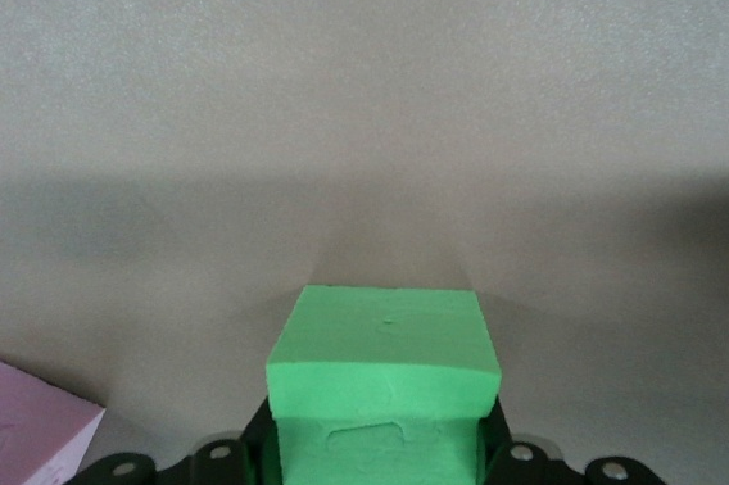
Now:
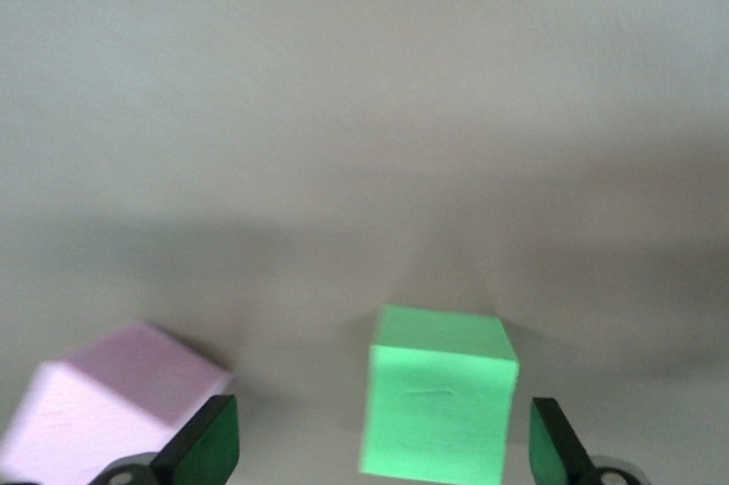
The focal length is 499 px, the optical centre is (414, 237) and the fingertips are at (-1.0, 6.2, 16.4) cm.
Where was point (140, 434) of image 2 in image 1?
out of view
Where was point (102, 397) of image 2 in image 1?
out of view
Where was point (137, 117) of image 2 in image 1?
out of view
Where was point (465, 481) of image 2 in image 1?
out of view
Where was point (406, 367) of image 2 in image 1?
[328, 392]
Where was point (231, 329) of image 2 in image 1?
[94, 344]
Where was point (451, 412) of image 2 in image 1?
[401, 454]
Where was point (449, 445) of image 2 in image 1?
out of view
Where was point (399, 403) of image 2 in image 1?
[322, 447]
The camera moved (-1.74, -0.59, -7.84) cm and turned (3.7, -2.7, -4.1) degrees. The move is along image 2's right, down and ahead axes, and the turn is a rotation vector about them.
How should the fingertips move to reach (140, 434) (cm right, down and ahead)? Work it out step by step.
In image 1: out of view, so can't triangulate
Depth ≈ 20.8 cm
Right of the camera ≈ -11.6 cm
Down from the camera ≈ 8.3 cm
From the fingertips = (right, down, depth) - fingertips = (-11.6, 8.3, 20.8) - (-1.0, 6.2, 16.4) = (-10.6, 2.1, 4.4) cm
Between the fingers? no
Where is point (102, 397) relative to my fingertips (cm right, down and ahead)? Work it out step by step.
In image 1: out of view, so can't triangulate
Depth ≈ 20.7 cm
Right of the camera ≈ -13.1 cm
Down from the camera ≈ 6.7 cm
From the fingertips = (right, down, depth) - fingertips = (-13.1, 6.7, 20.7) - (-1.0, 6.2, 16.4) = (-12.1, 0.5, 4.3) cm
Between the fingers? no
